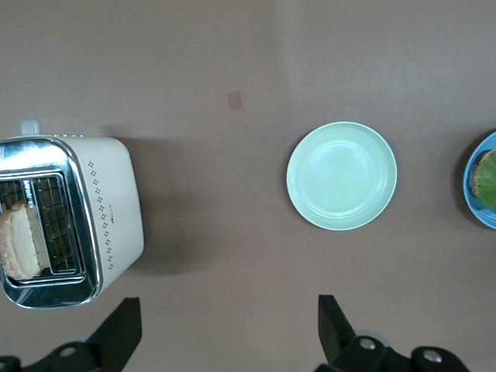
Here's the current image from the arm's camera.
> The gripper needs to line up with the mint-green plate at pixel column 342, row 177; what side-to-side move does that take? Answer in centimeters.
Centering the tool tip on the mint-green plate at pixel column 342, row 177 calls for a sideways translation of 18.0 cm right.
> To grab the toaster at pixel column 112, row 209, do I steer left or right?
To grasp the toaster at pixel column 112, row 209, the jaws have to slide left.
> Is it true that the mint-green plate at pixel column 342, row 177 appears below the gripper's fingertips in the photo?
No.
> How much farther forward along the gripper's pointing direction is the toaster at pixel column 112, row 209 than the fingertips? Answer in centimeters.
Along the gripper's pointing direction, the toaster at pixel column 112, row 209 lies ahead of the fingertips by 30.9 cm.
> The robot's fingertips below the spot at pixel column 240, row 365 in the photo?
No.
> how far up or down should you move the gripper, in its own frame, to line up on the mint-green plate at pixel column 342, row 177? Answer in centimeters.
The up/down move of the end effector in its own frame that lines it up with the mint-green plate at pixel column 342, row 177 is 5.0 cm up.
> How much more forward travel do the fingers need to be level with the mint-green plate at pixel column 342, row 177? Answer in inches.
Ignoring sideways offset, the mint-green plate at pixel column 342, row 177 is ahead of the fingertips along the gripper's axis by 15.8 in.
